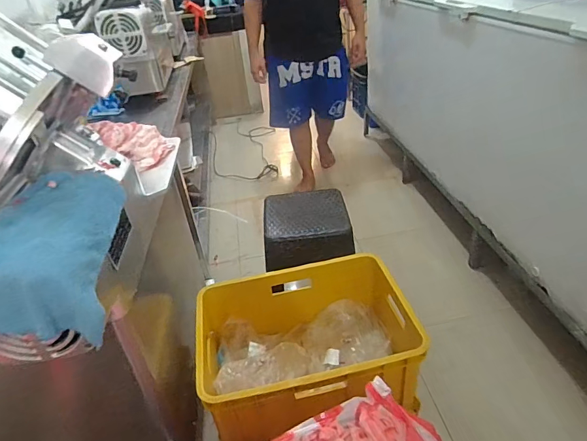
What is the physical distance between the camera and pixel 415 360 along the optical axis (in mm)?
837

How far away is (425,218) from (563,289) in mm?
888

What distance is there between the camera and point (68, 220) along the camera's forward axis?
0.576 meters

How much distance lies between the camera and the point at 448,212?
1873 mm

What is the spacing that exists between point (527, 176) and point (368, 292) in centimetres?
82.6

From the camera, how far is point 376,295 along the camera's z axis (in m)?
1.089

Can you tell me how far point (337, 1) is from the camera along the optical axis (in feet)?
6.154

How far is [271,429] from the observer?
85.1cm

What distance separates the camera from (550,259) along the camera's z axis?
1205 millimetres

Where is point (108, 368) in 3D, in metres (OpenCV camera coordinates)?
(-0.538, 0.429, 1.149)

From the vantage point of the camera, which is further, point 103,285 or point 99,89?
point 99,89

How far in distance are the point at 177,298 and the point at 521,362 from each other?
1130 millimetres

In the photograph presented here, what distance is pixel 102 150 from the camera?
0.742m

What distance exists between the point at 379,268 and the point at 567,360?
27.65 inches

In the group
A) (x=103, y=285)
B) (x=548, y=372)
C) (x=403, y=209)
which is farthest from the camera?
(x=403, y=209)

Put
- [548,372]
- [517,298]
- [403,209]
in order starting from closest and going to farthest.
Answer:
[548,372] < [517,298] < [403,209]

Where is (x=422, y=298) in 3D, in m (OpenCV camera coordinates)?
(0.629, 0.377, 1.921)

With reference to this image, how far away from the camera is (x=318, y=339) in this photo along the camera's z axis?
111.8 cm

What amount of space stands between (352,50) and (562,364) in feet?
5.358

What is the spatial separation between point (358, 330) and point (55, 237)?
81.3 cm

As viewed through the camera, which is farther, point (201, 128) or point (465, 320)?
point (201, 128)

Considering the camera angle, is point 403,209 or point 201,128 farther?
point 201,128

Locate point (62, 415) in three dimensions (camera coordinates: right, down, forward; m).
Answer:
(-0.622, 0.525, 1.062)
